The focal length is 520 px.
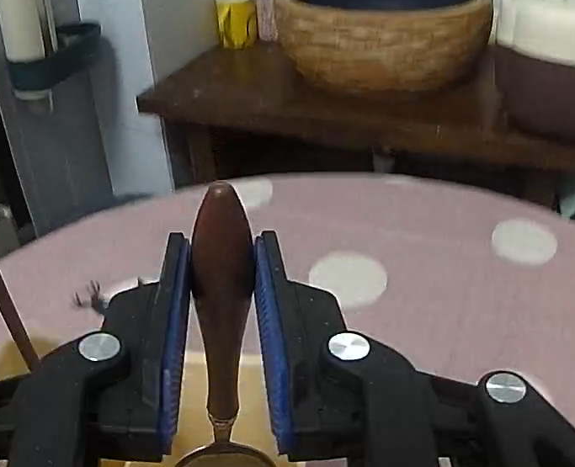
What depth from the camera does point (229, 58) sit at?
986mm

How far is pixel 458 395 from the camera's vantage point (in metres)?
0.080

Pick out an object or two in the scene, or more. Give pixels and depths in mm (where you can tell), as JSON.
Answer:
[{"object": "pink polka-dot table", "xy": [515, 331], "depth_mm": 408}, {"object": "metal spoon", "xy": [222, 382]}]

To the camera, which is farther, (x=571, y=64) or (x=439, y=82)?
(x=439, y=82)

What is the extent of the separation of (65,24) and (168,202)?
1.644ft

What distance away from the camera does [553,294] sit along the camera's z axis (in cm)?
43.4

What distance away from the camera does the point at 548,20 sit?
541mm

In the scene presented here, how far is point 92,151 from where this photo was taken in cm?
103.7

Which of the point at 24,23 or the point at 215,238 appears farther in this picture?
the point at 24,23

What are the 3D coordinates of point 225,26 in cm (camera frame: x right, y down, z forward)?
(-12.8, -43.3, 102.1)

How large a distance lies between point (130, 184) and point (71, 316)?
0.701 meters

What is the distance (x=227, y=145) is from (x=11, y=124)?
394mm

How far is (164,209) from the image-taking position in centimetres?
57.6

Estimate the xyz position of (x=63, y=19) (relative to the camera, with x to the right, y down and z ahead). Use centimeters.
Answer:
(-41.9, -39.0, 84.3)

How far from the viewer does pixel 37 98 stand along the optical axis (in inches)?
30.82

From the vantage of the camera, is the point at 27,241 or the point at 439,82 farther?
the point at 27,241

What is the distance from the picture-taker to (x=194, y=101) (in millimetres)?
832

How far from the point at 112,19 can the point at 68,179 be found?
1.116ft
